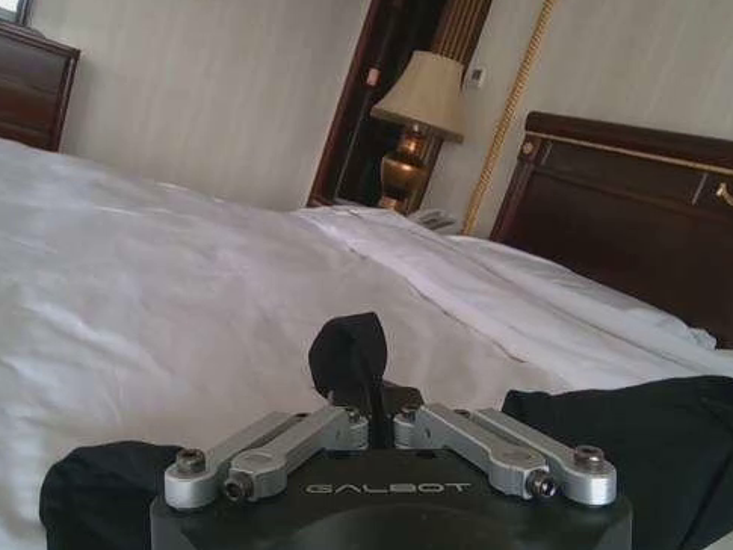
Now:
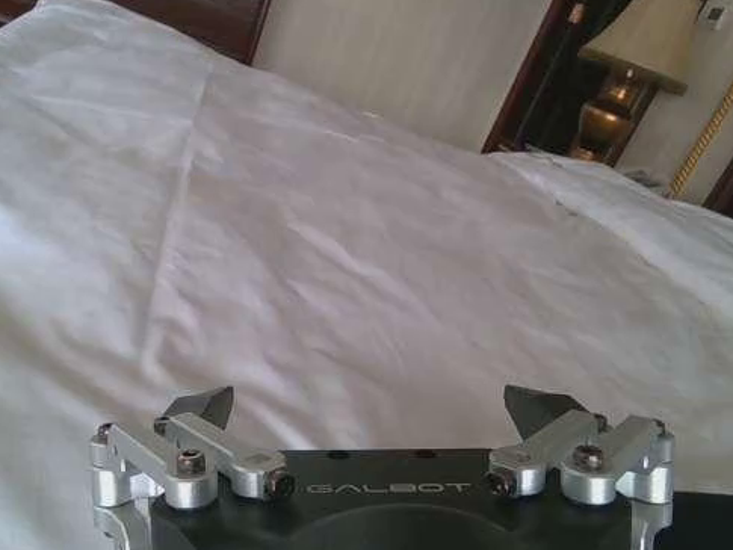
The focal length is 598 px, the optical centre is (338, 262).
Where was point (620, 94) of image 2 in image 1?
[411, 146]
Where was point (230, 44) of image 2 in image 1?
[35, 124]
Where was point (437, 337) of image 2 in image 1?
[165, 389]
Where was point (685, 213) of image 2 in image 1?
[458, 248]
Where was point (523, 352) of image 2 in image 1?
[255, 391]
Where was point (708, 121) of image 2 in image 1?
[484, 164]
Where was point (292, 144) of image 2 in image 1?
[57, 224]
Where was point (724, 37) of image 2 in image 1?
[486, 93]
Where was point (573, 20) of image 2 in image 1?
[371, 83]
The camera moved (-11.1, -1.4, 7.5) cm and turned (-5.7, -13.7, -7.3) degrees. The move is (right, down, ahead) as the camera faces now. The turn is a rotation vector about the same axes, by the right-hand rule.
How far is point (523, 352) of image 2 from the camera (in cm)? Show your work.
Match in image 1: (255, 391)
Lens distortion: small
Without the rotation = (255, 391) rotated by (5.7, 13.7, 7.3) degrees = (387, 327)
Shift in x = 387 - 523 = -136 px
Pixels from centre = 387 - 338 = 49 px
Depth = (focal length × move right - pixels from centre × move ahead) / shift = (598 × (-11.1) - 49 × 7.5) / (-136) = (-6637.8 - 367.5) / (-136) = -7005.3 / (-136) = 51.5 cm
